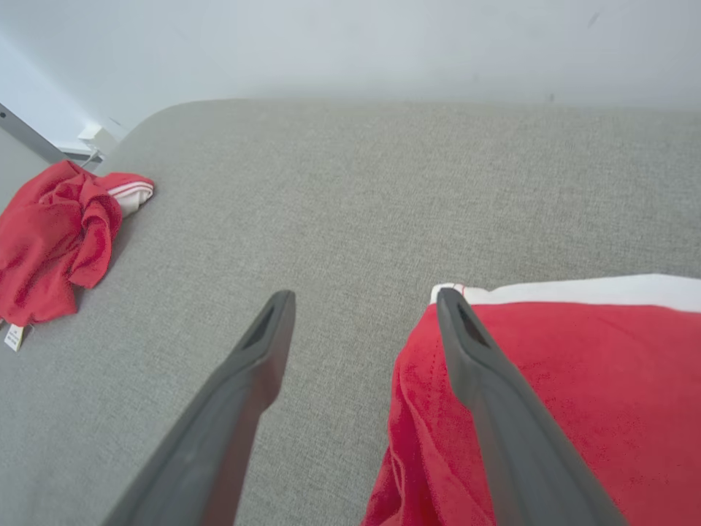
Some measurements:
Of the surface at [272, 201] and the surface at [108, 77], the one nearer the lens is the surface at [272, 201].
The camera sees the surface at [139, 57] at a depth of 67.8cm.
Seen from the camera, of the surface at [630, 198] and the surface at [311, 153] the further one is the surface at [311, 153].
